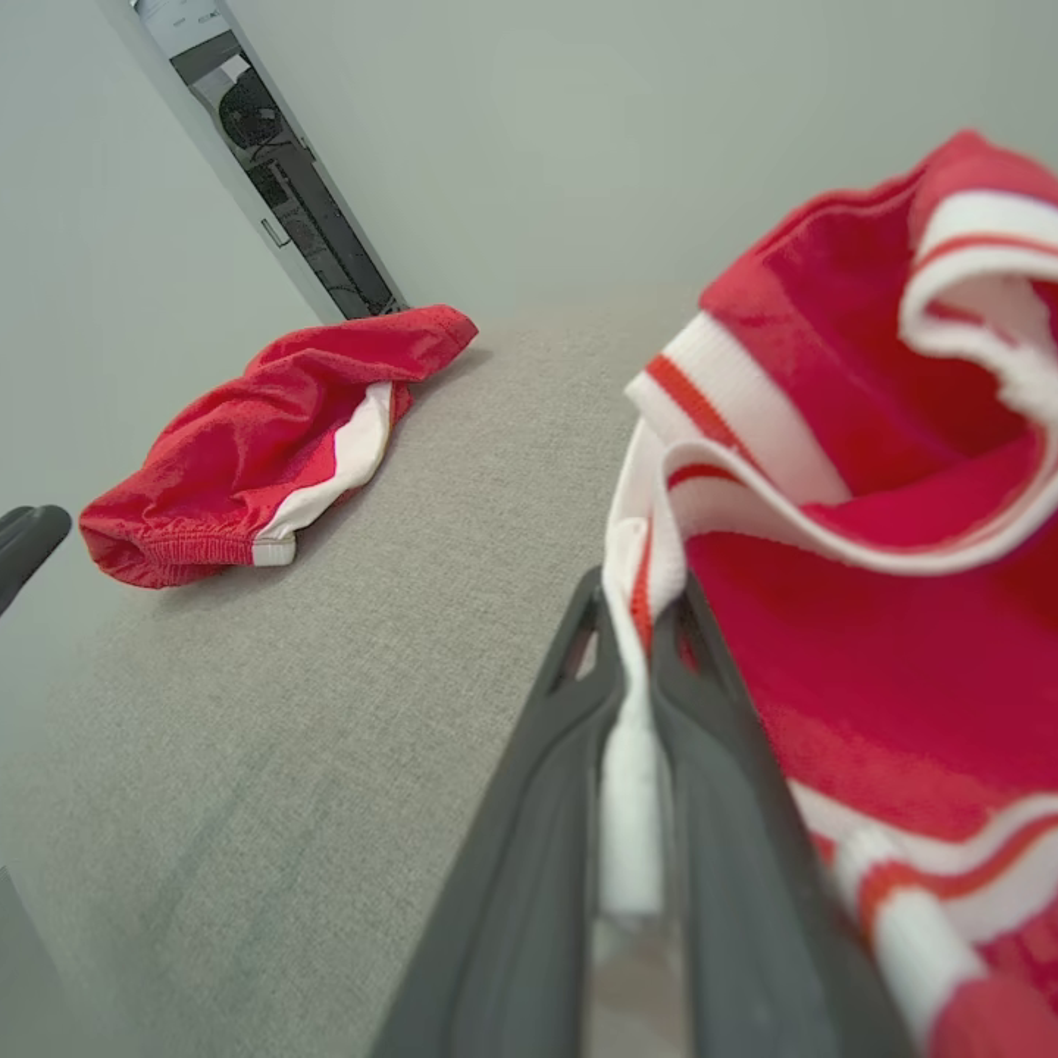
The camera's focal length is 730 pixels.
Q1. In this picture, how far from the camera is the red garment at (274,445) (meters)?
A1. 0.450

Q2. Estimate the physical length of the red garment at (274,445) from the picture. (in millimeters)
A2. 242

